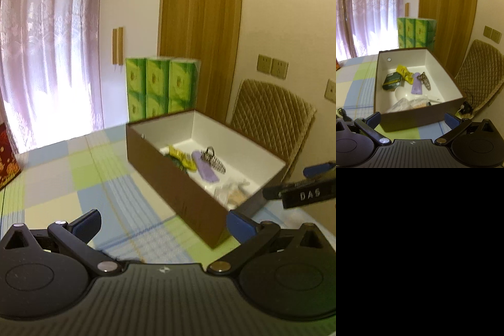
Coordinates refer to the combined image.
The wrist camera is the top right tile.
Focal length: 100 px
please estimate depth for the yellow foil packet at x=405, y=73
Use a full sentence.
The z-distance from the camera to the yellow foil packet at x=405, y=73 is 0.406 meters.
I'd like the distance from the camera to the dark green packet at x=392, y=81. Use a full sentence.
From where the picture was taken, the dark green packet at x=392, y=81 is about 0.376 meters away.
What's the straight distance from the white spoon at x=402, y=93 over to the lilac pouch at x=417, y=85? Use a full sentence.
The actual distance between the white spoon at x=402, y=93 and the lilac pouch at x=417, y=85 is close to 0.077 meters.
How far back from the lens is the white spoon at x=402, y=93? Use a full sentence.
Judging by eye, the white spoon at x=402, y=93 is 0.342 meters from the camera.
